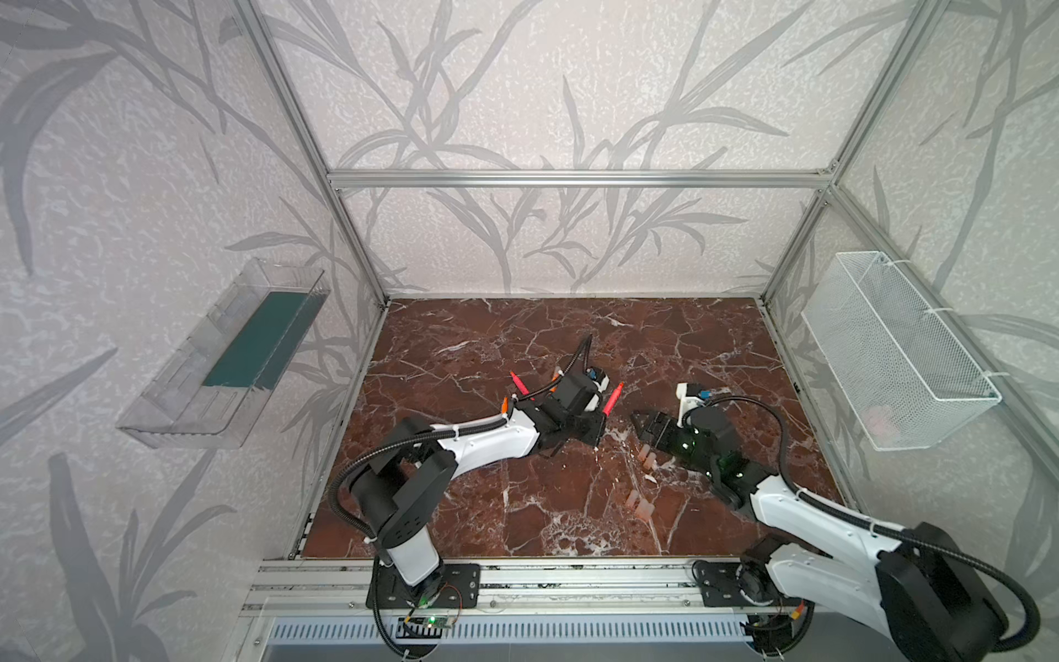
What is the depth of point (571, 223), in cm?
109.2
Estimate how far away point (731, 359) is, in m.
1.097
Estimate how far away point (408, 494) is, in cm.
45.7
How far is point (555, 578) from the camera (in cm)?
77.1
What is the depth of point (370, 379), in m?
1.053
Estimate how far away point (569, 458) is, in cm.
91.9
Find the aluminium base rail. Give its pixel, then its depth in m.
(466, 601), 0.732 m
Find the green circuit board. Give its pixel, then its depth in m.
(415, 622), 0.720 m
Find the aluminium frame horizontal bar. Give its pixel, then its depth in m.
(336, 179), 0.954 m
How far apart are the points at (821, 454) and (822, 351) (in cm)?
25.1
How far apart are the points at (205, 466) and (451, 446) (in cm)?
48.3
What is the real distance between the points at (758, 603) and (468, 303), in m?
0.989
